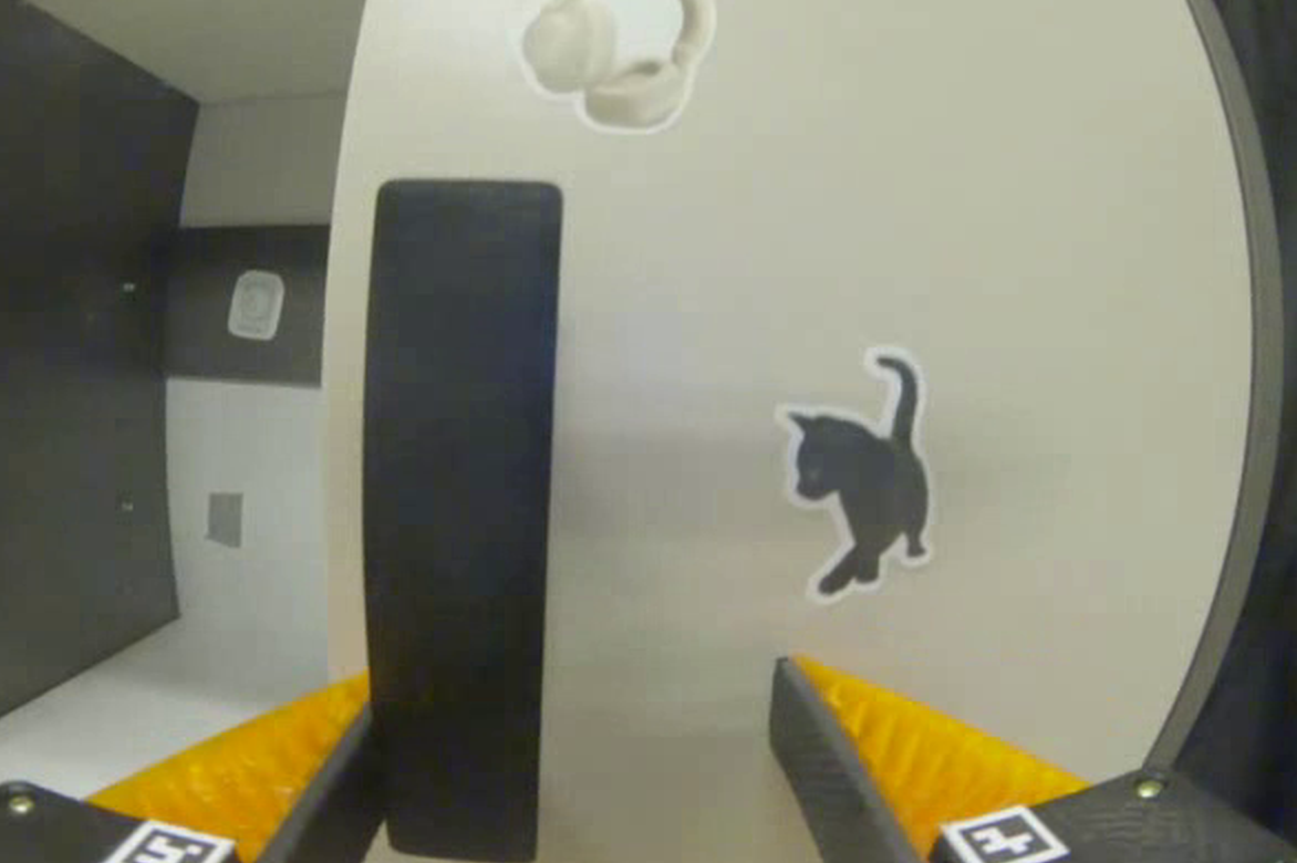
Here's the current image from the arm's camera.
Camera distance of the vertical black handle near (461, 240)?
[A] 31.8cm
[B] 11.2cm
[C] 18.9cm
[B]
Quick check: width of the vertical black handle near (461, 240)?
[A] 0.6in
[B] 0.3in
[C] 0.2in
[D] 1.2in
[D]
